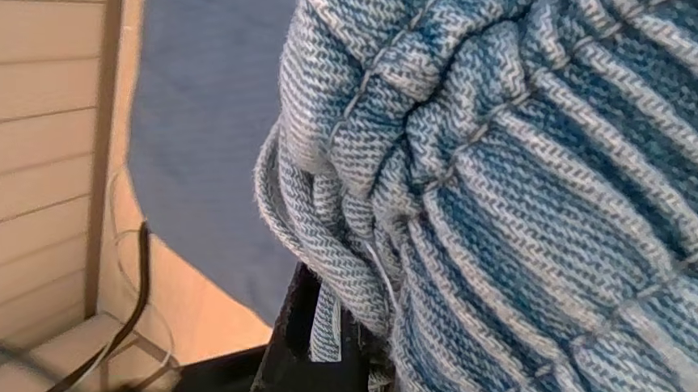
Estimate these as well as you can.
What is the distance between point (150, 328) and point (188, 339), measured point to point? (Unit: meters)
0.151 meters.
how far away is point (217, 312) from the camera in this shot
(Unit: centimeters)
140.2 centimeters.
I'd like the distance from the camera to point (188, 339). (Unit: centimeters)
148.1 centimeters.
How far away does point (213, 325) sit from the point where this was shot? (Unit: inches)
55.9 inches.
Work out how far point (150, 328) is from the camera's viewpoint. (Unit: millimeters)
1548 millimeters.
